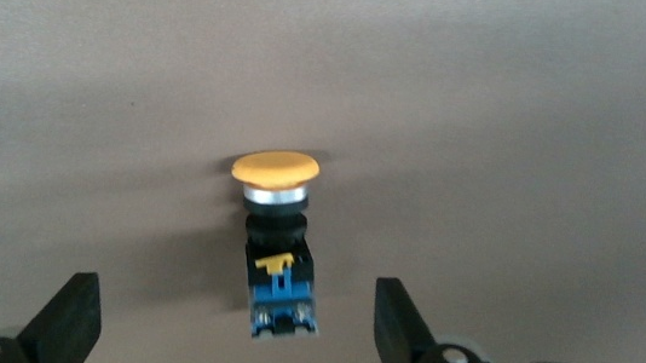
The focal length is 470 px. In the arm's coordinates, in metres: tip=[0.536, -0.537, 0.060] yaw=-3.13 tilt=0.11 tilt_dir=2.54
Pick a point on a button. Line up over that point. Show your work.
Button: at (276, 243)
Going straight down, the gripper lands at: (234, 233)
Error right in the picture ≈ 0.017 m
Error up in the picture ≈ 0.007 m (measured in the arm's xy plane; from this camera angle, the point appears below the landing spot)
Picture right, in the arm's axes = (cos(yaw), sin(yaw)) = (cos(-3.13), sin(-3.13)) = (-1.000, -0.012)
Picture up, in the arm's axes = (-sin(yaw), cos(yaw)) = (0.012, -1.000)
Move = error right × picture right + error up × picture up = 0.017 × (-1.000, -0.012) + 0.007 × (0.012, -1.000) = (-0.017, -0.007) m
Goal = tip + move = (0.536, -0.537) + (-0.017, -0.007) = (0.519, -0.544) m
Distance to move = √((-0.017)² + (-0.007)²) = 0.018 m
Lined up to begin with (within 0.02 m)? 0.018 < 0.02, so yes
